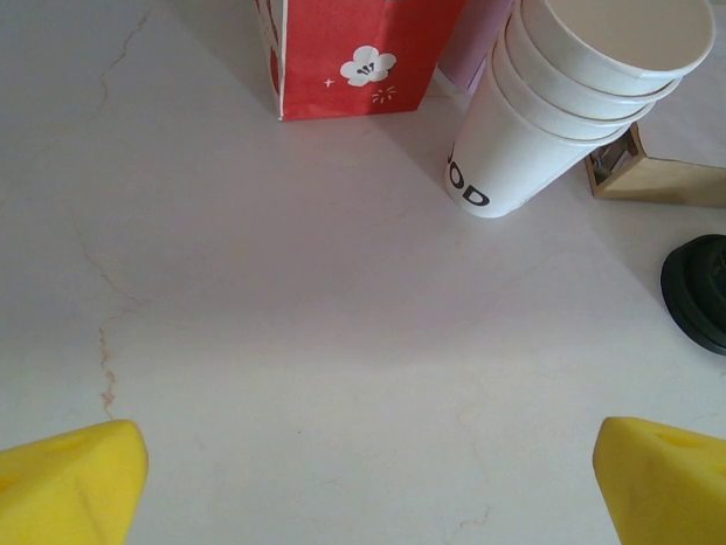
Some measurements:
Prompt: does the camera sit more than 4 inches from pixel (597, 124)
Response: yes

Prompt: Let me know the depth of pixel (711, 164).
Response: 12.6 inches

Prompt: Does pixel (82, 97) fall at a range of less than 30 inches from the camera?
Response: yes

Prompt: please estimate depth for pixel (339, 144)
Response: 13.3 inches

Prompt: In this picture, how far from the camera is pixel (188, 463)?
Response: 9.8 inches

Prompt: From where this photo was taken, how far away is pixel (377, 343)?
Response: 11.4 inches

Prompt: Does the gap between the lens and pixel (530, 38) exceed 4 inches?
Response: yes

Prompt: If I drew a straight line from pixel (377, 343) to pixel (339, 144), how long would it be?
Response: 5.9 inches

